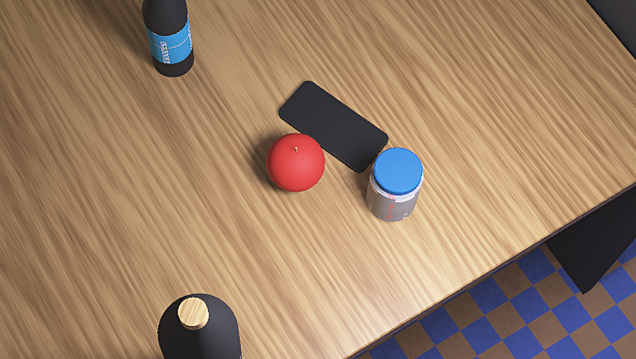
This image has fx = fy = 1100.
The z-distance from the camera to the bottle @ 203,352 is 3.8 feet.
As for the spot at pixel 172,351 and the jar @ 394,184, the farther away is the jar @ 394,184.
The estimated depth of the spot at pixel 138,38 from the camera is 5.2 feet.
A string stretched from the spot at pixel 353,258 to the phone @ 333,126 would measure 0.6 feet.
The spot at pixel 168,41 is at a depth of 4.8 feet.
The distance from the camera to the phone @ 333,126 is 5.0 feet.
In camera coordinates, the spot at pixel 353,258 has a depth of 4.8 feet.
